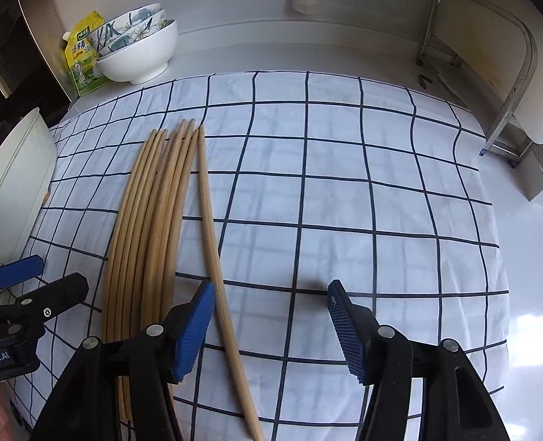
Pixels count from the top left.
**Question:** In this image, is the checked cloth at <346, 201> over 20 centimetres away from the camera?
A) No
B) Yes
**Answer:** A

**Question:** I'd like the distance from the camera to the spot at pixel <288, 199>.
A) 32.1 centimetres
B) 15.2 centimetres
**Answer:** B

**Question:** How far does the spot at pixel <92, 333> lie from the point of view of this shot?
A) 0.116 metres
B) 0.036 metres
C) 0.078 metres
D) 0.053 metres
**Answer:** A

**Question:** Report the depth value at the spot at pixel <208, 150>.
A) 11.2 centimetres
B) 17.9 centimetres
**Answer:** B

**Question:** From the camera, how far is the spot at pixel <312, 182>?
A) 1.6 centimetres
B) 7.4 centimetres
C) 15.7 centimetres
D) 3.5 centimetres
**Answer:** C

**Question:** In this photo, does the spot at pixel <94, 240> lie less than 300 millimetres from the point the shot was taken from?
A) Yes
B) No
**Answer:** A

